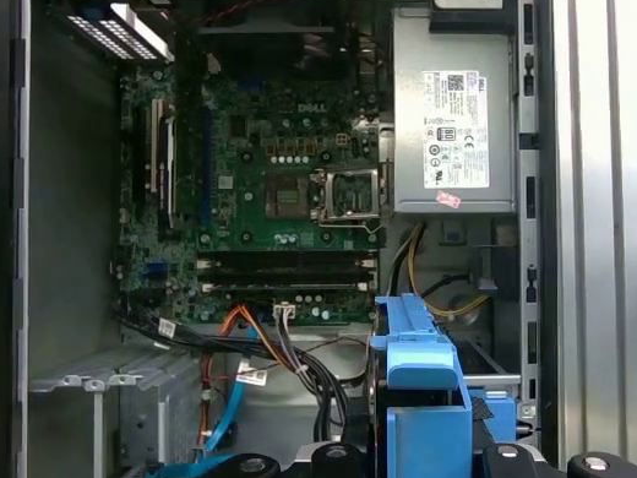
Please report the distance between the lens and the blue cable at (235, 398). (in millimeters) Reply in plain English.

The distance between the lens and the blue cable at (235, 398) is 401 mm.

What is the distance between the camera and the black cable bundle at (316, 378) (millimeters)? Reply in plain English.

Relative to the camera, the black cable bundle at (316, 378) sits at a depth of 398 mm.

